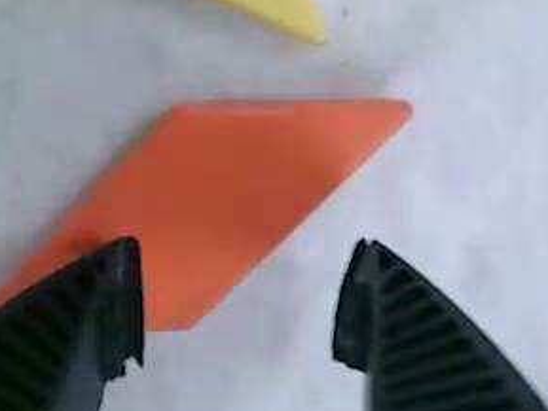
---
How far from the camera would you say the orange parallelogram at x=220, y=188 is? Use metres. 0.130 m
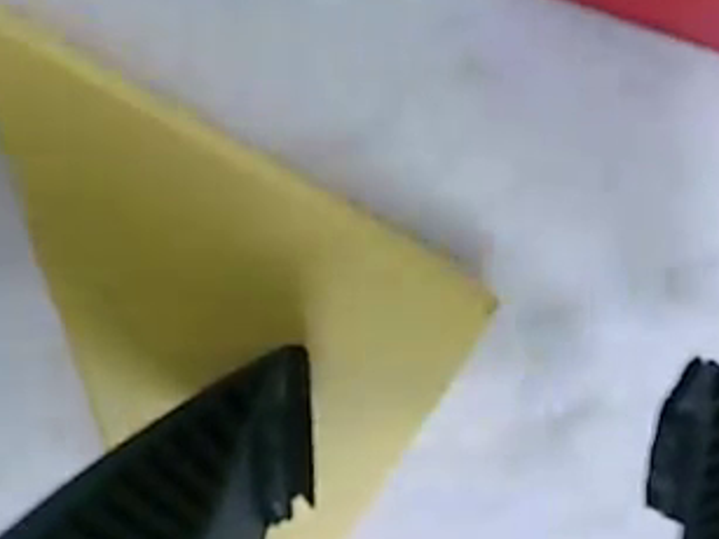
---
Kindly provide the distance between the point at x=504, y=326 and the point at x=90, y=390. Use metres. 0.051 m
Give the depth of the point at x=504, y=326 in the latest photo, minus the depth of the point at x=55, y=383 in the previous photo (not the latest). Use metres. 0.034 m
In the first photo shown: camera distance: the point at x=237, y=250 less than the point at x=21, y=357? no
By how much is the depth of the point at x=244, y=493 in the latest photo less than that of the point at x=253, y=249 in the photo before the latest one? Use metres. 0.023 m
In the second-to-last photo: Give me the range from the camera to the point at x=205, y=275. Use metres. 0.136 m
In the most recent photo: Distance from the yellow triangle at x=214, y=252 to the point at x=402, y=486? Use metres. 0.040 m
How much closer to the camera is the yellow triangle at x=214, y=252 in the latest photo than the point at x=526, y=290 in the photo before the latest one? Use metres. 0.021 m
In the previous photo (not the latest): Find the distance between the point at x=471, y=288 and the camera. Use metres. 0.144 m
